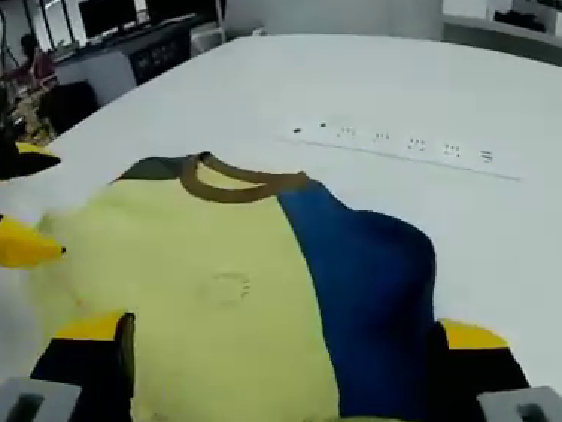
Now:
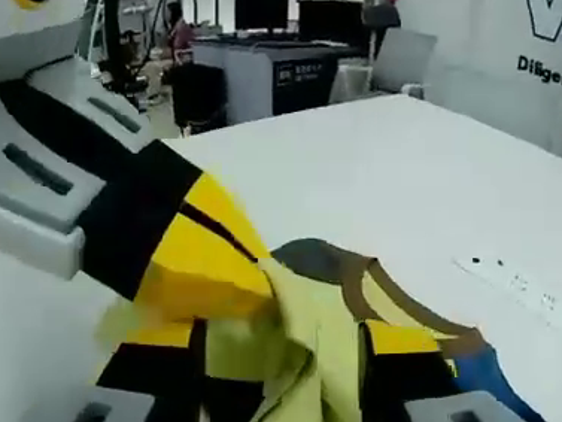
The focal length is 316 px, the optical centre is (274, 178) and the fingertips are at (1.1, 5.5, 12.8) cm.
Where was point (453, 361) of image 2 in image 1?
[276, 197]
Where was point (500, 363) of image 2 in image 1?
[330, 190]
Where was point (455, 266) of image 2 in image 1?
[279, 138]
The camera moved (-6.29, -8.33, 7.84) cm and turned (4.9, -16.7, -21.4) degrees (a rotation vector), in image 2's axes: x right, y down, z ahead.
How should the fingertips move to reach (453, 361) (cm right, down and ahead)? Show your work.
Same point in image 1: (276, 197)
Lens distortion: too large to triangulate
Estimated depth: about 18.0 cm
Right of the camera: about 13.6 cm
Down from the camera: about 13.9 cm
Offset = (right, down, depth) - fingertips = (13.6, 13.9, 18.0) - (1.1, 5.5, 12.8) = (12.5, 8.4, 5.2) cm
Would the fingertips close on that exact spot? no
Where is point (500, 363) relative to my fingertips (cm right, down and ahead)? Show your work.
Same point in image 1: (330, 190)
Lens distortion: too large to triangulate
Estimated depth: about 17.4 cm
Right of the camera: about 18.4 cm
Down from the camera: about 15.1 cm
Offset = (right, down, depth) - fingertips = (18.4, 15.1, 17.4) - (1.1, 5.5, 12.8) = (17.3, 9.6, 4.6) cm
Would the fingertips close on that exact spot? no
